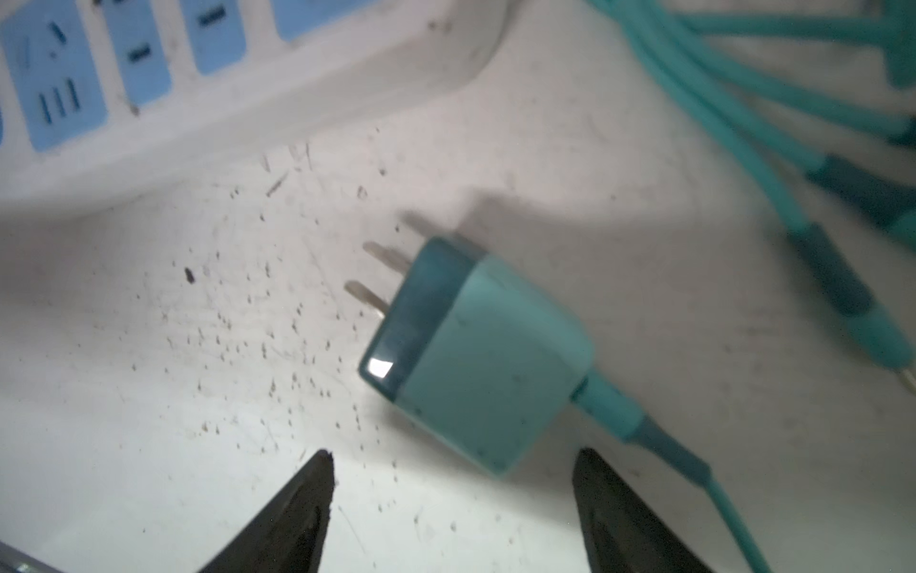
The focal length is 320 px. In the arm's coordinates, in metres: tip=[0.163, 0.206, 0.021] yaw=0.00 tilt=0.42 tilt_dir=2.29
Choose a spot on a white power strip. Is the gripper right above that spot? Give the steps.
White power strip: pixel (192, 98)
Going straight down, the gripper lands at: (462, 440)
Error right in the picture ≈ -0.060 m
Error up in the picture ≈ 0.094 m
Picture right, in the arm's axes = (cos(yaw), sin(yaw)) = (cos(0.00), sin(0.00)) = (1.000, 0.000)
Picture up, in the arm's axes = (-sin(yaw), cos(yaw)) = (0.000, 1.000)
Move = error right × picture right + error up × picture up = -0.060 × (1.000, 0.000) + 0.094 × (0.000, 1.000) = (-0.060, 0.094) m
Target = tip + move = (0.163, 0.206) + (-0.060, 0.094) = (0.103, 0.300) m
Length of the move = √((-0.060)² + 0.094²) = 0.112 m
Lined up (within 0.02 m)? 0.112 ≥ 0.02, so no
